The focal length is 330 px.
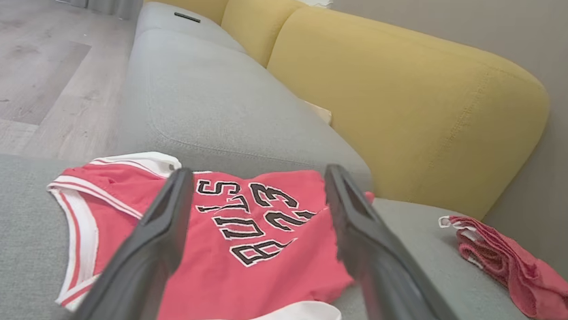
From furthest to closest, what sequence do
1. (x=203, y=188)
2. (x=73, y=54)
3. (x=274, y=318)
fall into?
(x=73, y=54) → (x=203, y=188) → (x=274, y=318)

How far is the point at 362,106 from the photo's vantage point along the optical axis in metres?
0.972

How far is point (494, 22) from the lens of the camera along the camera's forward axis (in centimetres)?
99.9

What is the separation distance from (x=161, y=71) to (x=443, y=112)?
69.1 cm

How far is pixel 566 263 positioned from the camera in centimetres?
77.9

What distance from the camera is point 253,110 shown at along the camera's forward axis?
78.2 centimetres

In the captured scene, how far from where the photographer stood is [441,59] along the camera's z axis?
0.793 metres

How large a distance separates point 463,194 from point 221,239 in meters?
0.712

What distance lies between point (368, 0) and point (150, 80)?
46.47 inches

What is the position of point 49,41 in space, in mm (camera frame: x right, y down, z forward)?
(-1354, -681, 1767)

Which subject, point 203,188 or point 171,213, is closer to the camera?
point 171,213

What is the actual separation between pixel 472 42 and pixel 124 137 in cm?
104.5

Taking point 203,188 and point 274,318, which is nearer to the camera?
point 274,318

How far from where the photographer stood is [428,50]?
840 millimetres

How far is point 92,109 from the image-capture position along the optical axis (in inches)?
49.26

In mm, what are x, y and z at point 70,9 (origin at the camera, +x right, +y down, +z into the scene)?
(-1897, -1342, 2727)

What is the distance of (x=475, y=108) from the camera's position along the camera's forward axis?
0.724m

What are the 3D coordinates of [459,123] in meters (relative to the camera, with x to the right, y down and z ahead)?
(0.374, -0.078, 0.736)

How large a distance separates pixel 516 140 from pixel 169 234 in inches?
36.09

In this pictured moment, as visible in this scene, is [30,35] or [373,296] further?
[30,35]

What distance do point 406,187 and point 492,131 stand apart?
0.216 m

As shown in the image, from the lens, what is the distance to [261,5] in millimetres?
1882

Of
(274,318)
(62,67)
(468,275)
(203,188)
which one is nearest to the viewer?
(274,318)
